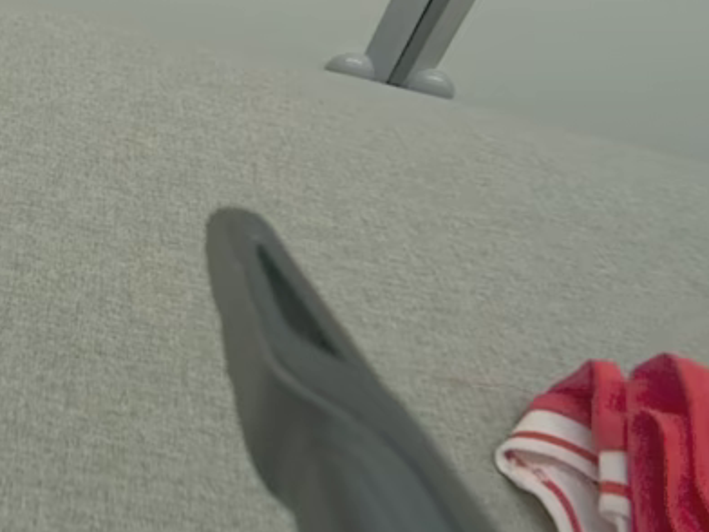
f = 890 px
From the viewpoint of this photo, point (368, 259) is 32.0 cm away.
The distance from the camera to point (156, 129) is 33.5 cm.
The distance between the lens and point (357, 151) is 38.0 cm.
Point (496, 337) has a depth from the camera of 31.5 cm.
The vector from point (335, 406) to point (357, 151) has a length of 30.5 cm.
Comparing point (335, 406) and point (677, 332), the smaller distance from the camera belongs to point (335, 406).
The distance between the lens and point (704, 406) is 25.3 cm.
